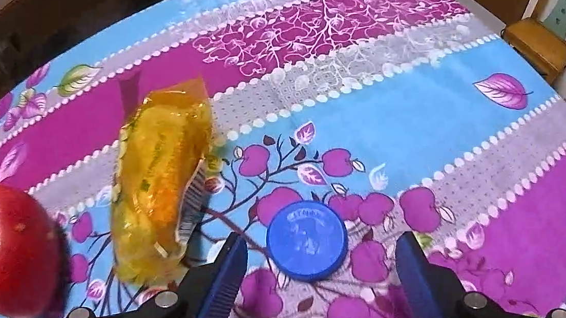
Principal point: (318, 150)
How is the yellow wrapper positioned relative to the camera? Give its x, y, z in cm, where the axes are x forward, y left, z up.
(13.6, 7.6, -1.0)
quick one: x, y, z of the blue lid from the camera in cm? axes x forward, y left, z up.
(14.7, 0.7, -4.0)
